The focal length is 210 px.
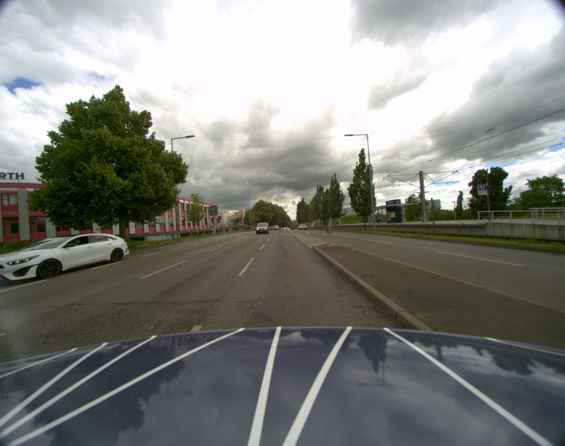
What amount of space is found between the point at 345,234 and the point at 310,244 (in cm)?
1059

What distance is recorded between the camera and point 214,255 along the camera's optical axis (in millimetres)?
11114

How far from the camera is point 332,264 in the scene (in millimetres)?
7315

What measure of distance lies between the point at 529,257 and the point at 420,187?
20283 mm

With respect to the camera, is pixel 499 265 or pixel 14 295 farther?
pixel 499 265

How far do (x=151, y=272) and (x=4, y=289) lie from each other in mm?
3883

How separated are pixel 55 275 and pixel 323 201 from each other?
39.0 metres

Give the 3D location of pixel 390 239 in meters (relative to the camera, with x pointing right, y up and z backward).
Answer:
(8.42, -1.27, -16.36)

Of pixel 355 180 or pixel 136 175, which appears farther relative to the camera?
pixel 355 180

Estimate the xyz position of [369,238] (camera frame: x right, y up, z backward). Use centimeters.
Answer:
(739, -129, -1766)

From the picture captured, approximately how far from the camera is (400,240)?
610 inches

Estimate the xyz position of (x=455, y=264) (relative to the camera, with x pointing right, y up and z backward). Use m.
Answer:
(6.00, -1.44, -7.30)

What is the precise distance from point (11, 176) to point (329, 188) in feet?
152

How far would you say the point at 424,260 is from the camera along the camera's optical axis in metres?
8.13

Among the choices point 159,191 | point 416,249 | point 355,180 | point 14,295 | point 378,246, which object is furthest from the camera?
point 355,180

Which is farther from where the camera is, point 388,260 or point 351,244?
point 351,244

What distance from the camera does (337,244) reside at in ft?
46.3

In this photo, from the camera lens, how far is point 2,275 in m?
5.96

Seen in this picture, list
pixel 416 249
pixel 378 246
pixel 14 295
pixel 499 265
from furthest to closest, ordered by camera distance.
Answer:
pixel 378 246
pixel 416 249
pixel 499 265
pixel 14 295

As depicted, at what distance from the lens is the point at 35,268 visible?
252 inches

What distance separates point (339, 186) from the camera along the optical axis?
37376 millimetres

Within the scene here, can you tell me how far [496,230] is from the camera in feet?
53.4

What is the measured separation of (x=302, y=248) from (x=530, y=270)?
888 cm
